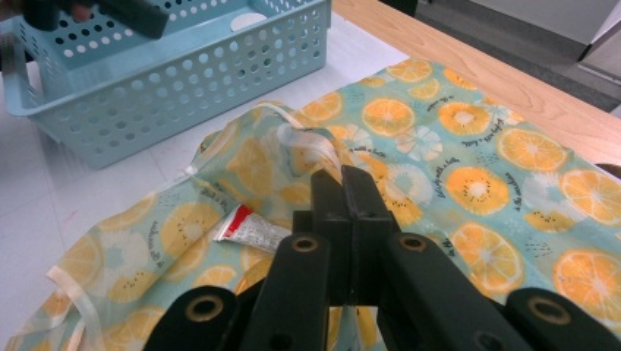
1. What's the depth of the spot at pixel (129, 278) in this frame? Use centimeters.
Approximately 20.9 cm
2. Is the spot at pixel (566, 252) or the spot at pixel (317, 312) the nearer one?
The spot at pixel (317, 312)
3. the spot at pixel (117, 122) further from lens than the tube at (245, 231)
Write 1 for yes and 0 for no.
1
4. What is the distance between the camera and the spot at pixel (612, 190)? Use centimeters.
Approximately 24.7 cm
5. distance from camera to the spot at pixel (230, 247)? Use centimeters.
Approximately 24.4 cm
